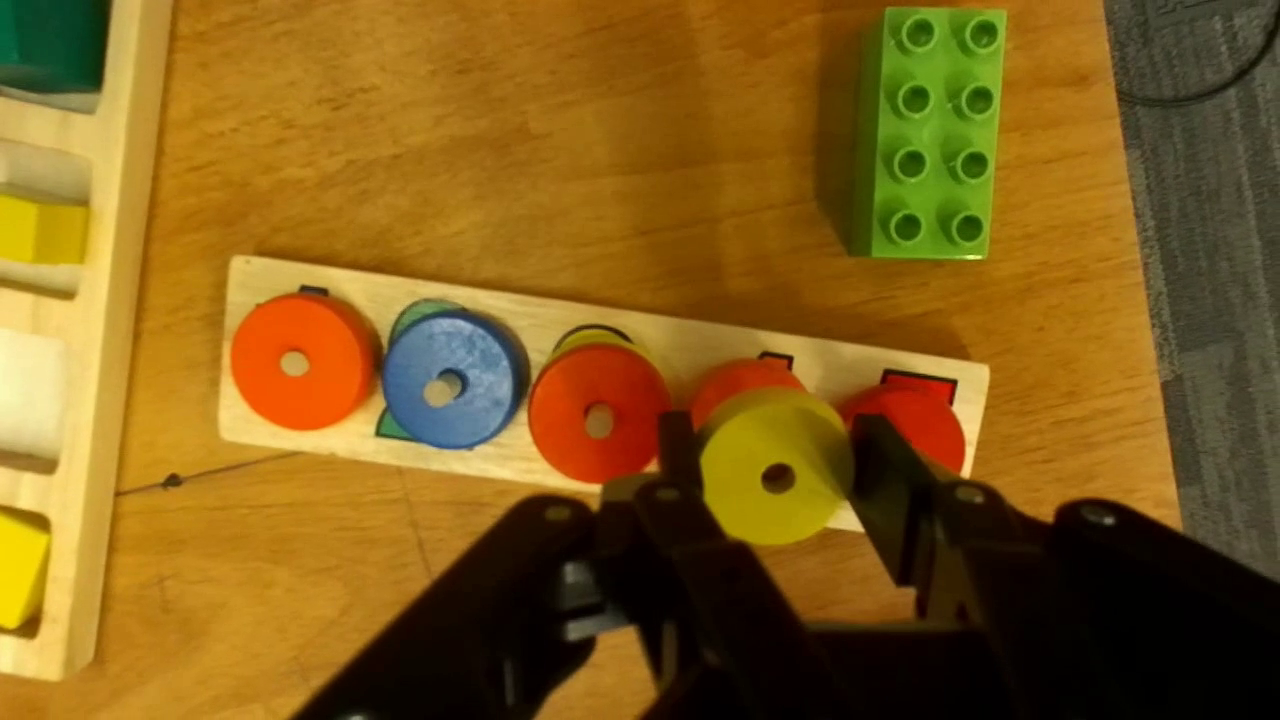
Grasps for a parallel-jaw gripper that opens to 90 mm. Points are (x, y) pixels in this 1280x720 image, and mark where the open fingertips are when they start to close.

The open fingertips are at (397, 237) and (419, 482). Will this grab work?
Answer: Yes

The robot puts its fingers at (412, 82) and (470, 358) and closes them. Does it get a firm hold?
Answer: No

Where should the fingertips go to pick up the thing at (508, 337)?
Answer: [[433, 503], [460, 263]]

